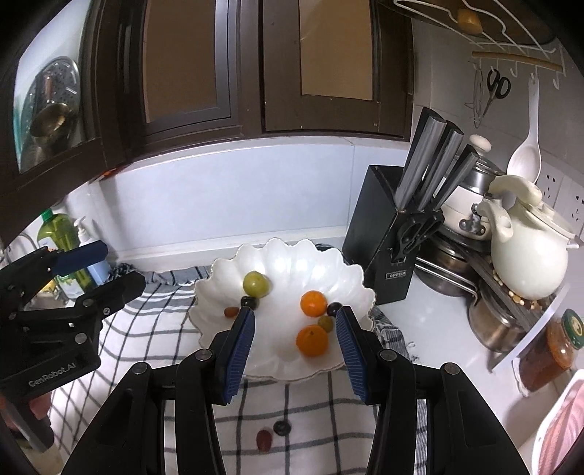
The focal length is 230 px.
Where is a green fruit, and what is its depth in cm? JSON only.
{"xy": [256, 286], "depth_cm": 37.9}
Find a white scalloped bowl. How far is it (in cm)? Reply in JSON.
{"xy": [296, 269], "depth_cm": 43.5}
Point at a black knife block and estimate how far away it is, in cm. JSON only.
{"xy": [369, 244], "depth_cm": 35.0}
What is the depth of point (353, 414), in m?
0.23
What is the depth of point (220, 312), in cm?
35.4
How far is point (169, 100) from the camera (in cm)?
39.5
